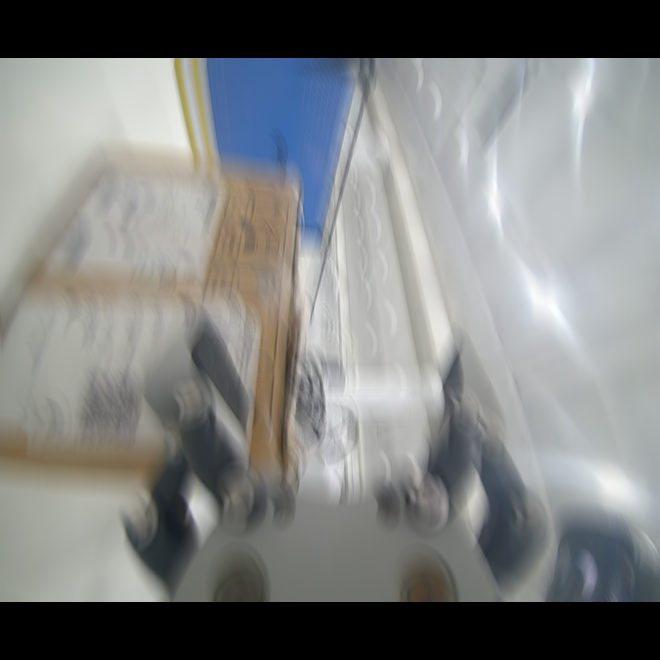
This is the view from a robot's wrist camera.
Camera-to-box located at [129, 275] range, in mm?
149 millimeters
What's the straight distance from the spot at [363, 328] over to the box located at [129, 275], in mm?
7397 millimeters
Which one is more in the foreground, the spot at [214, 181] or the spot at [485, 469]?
the spot at [485, 469]
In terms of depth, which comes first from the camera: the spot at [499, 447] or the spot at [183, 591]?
the spot at [183, 591]
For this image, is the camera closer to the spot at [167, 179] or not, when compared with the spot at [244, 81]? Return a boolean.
true
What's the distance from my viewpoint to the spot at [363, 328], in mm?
7486 millimeters
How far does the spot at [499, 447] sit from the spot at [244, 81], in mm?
2262 millimeters
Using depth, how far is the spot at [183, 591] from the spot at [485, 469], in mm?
83 millimeters
